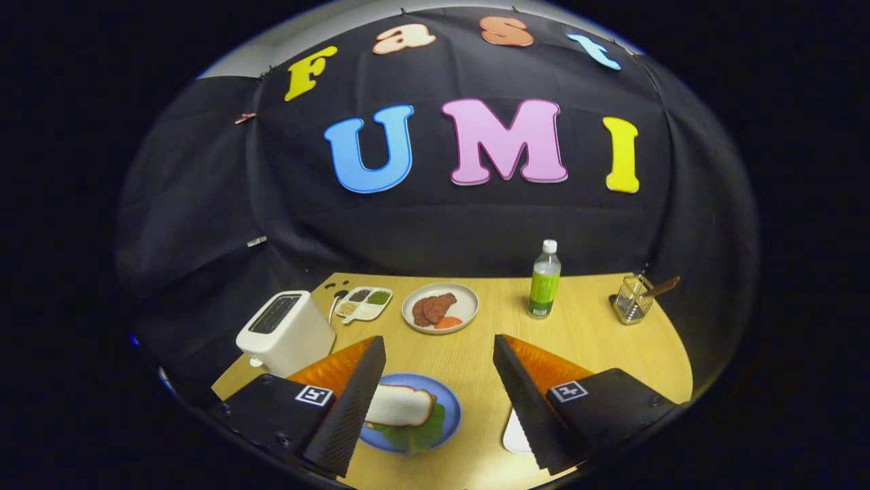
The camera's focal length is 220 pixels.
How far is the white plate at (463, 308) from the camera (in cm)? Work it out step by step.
Real size ≈ 20.1 cm
Edge pixels: (402, 308), (477, 308)
Size in pixels = 477 − 402 = 75 px
Depth = focal length × real size ÷ size in pixels = 220 × 20.1 ÷ 75 = 59.0 cm
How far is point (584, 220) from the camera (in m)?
0.62
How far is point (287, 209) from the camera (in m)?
0.81
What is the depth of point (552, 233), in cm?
65.8
